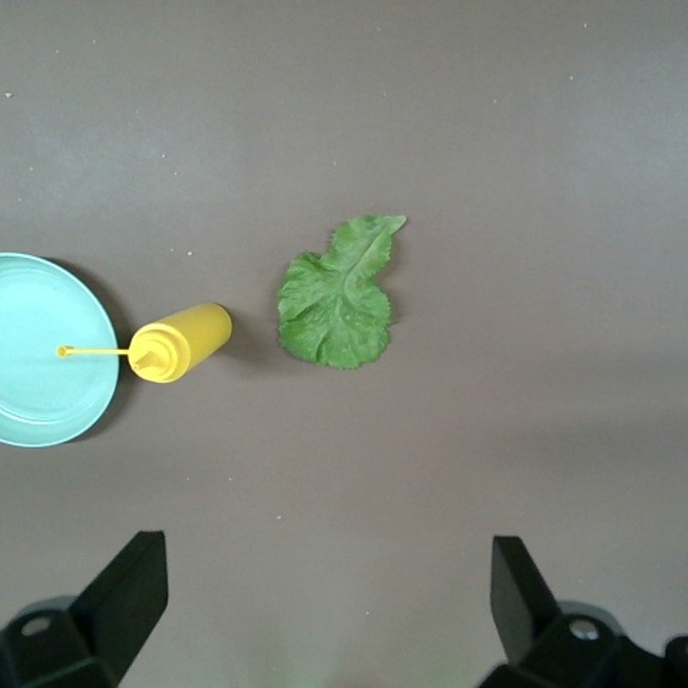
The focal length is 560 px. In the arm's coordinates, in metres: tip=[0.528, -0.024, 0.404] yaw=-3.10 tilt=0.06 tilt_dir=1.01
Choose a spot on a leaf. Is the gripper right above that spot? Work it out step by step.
Leaf: pixel (338, 295)
Spot straight below the gripper: (369, 339)
Gap right in the image ≈ -0.029 m
Gap up in the image ≈ 0.045 m
Image right, in the arm's axes = (cos(yaw), sin(yaw)) = (cos(-3.10), sin(-3.10)) = (-0.999, -0.042)
Image up, in the arm's axes = (-sin(yaw), cos(yaw)) = (0.042, -0.999)
Move = gap right × image right + gap up × image up = -0.029 × (-0.999, -0.042) + 0.045 × (0.042, -0.999) = (0.031, -0.044) m
New position = tip + move = (0.528, -0.024) + (0.031, -0.044) = (0.559, -0.068) m
Distance to move = √(0.031² + (-0.044)²) = 0.054 m
Lined up (within 0.02 m)? 0.054 ≥ 0.02, so no
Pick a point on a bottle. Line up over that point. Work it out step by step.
Bottle: pixel (182, 341)
Spot straight below the gripper: (369, 339)
Gap right in the image ≈ -0.141 m
Gap up in the image ≈ 0.021 m
Image right, in the arm's axes = (cos(yaw), sin(yaw)) = (cos(-3.10), sin(-3.10)) = (-0.999, -0.042)
Image up, in the arm's axes = (-sin(yaw), cos(yaw)) = (0.042, -0.999)
Move = gap right × image right + gap up × image up = -0.141 × (-0.999, -0.042) + 0.021 × (0.042, -0.999) = (0.142, -0.015) m
New position = tip + move = (0.528, -0.024) + (0.142, -0.015) = (0.670, -0.039) m
Distance to move = √(0.142² + (-0.015)²) = 0.143 m
Lined up before moving (within 0.02 m)? 0.143 ≥ 0.02, so no
